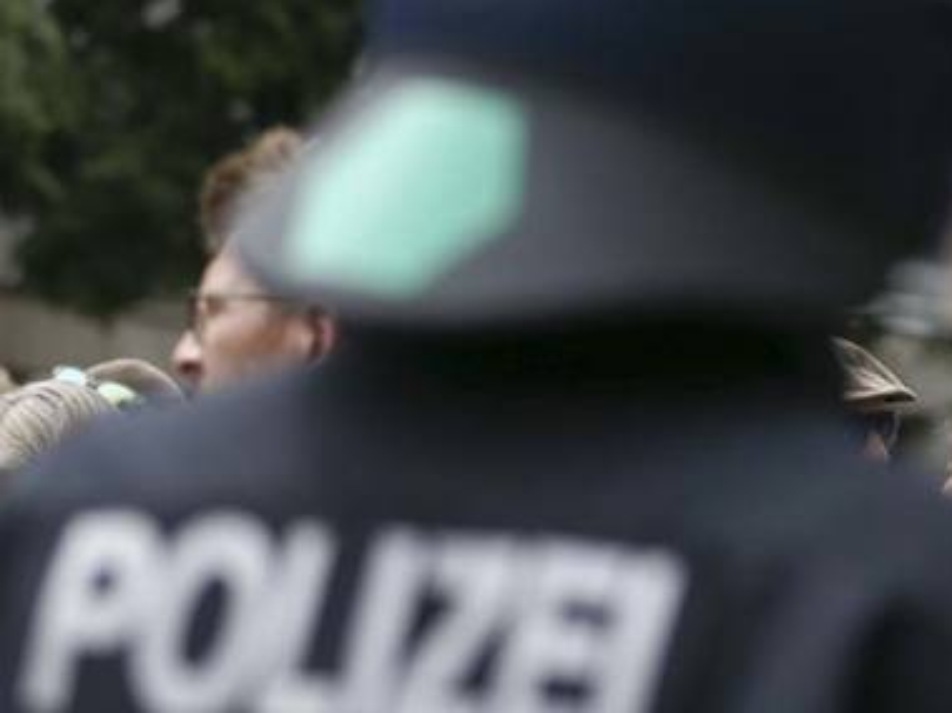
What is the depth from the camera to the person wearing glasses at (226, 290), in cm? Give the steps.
Opposite edges: (229, 153), (262, 374)
True span parallel to the image plane ≈ 28.6 cm
Span in pixels = √((262 - 229)² + (374 - 153)²) = 223 px
Focal length ≈ 7480 px
Depth = focal length · true span / span in pixels = 7480 · 28.6 / 223 = 959.3 cm
